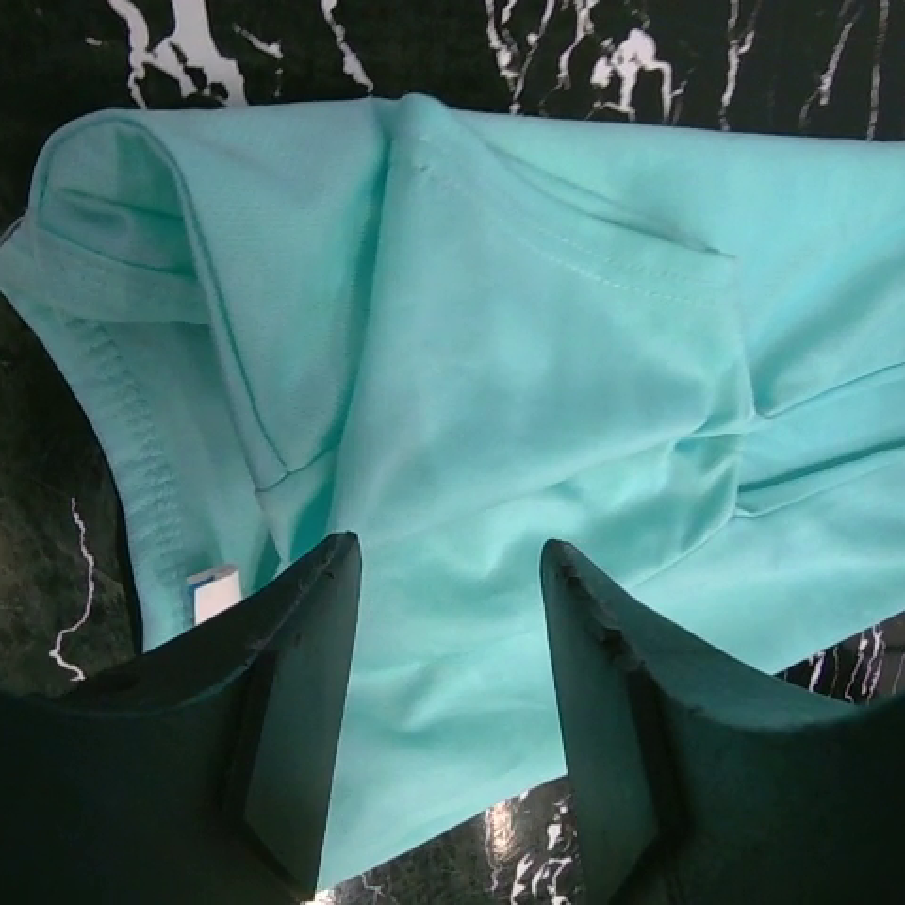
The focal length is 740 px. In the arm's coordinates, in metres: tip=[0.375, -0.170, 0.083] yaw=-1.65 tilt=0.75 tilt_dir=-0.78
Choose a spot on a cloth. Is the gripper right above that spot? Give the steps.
Cloth: at (555, 319)
Spot straight below the gripper: (386, 507)
Error right in the image ≈ 0.059 m
Error up in the image ≈ 0.038 m
Image right, in the arm's axes = (cos(yaw), sin(yaw)) = (cos(-1.65), sin(-1.65)) = (-0.079, -0.997)
Image up, in the arm's axes = (-sin(yaw), cos(yaw)) = (0.997, -0.079)
Move = error right × image right + error up × image up = 0.059 × (-0.079, -0.997) + 0.038 × (0.997, -0.079) = (0.033, -0.062) m
Target = tip + move = (0.375, -0.170) + (0.033, -0.062) = (0.408, -0.232) m
Length of the move = √(0.033² + (-0.062)²) = 0.070 m
Lined up (within 0.02 m)? 0.070 ≥ 0.02, so no
